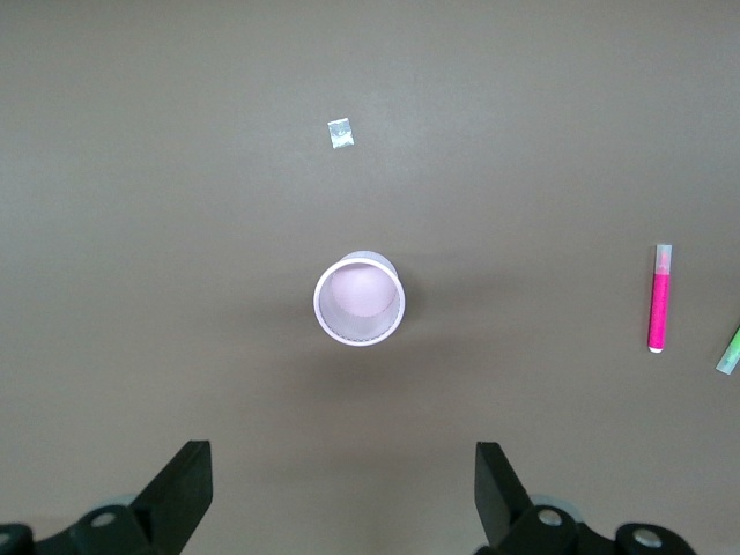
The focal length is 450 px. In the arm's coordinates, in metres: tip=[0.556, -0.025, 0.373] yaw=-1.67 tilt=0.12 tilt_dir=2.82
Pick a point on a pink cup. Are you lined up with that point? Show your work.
Pink cup: pixel (360, 300)
Going straight down, the gripper lands at: (372, 274)
Offset right in the picture ≈ -0.015 m
Offset up in the picture ≈ -0.032 m
Picture right, in the arm's axes = (cos(yaw), sin(yaw)) = (cos(-1.67), sin(-1.67)) = (-0.099, -0.995)
Picture up, in the arm's axes = (-sin(yaw), cos(yaw)) = (0.995, -0.099)
Move = offset right * picture right + offset up * picture up = -0.015 * (-0.099, -0.995) + (-0.032) * (0.995, -0.099) = (-0.030, 0.018) m
Target = tip + move = (0.556, -0.025) + (-0.030, 0.018) = (0.526, -0.007) m
Distance to move = sqrt((-0.030)^2 + 0.018^2) = 0.035 m
Lined up (within 0.02 m)? 0.035 >= 0.02, so no
